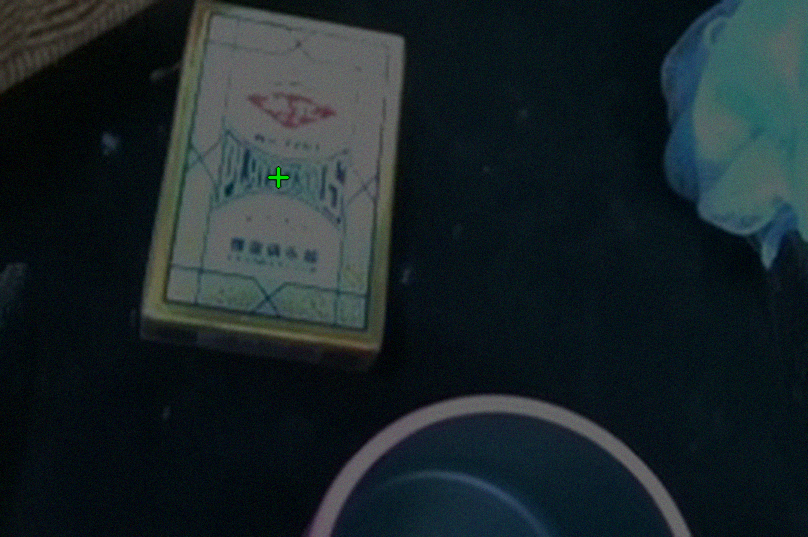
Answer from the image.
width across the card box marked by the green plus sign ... 2.4in
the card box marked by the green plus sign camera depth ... 10.1in
